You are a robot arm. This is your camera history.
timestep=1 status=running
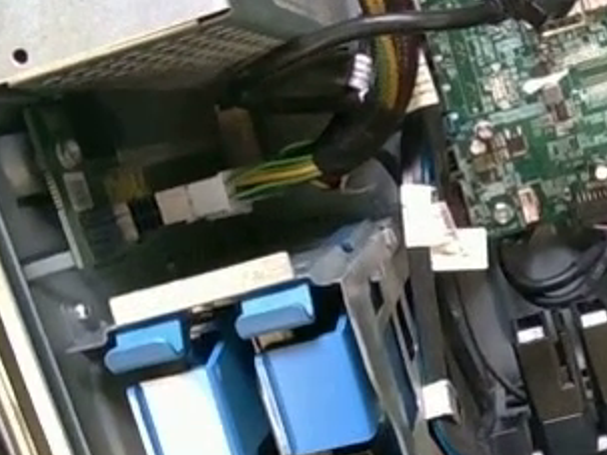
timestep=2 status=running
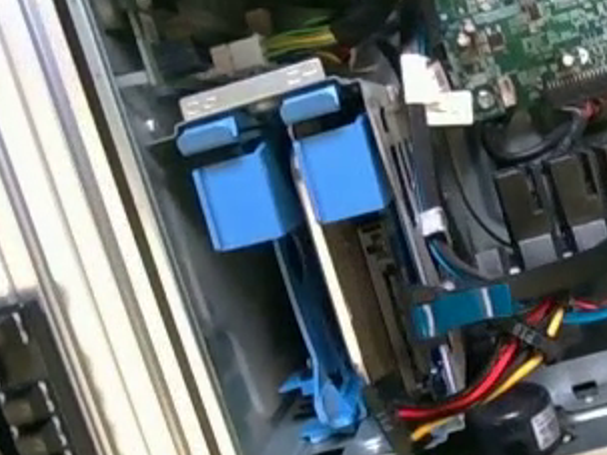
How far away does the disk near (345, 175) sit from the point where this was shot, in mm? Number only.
237
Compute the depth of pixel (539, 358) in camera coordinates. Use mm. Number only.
198
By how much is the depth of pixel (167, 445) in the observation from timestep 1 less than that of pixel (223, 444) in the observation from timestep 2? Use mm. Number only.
51
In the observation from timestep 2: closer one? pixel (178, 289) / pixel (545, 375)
pixel (178, 289)
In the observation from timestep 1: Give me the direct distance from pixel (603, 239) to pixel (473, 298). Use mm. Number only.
58
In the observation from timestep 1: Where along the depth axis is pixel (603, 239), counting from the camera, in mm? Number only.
286
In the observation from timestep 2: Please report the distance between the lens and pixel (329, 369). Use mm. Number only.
281
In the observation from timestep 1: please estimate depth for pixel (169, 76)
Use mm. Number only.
224
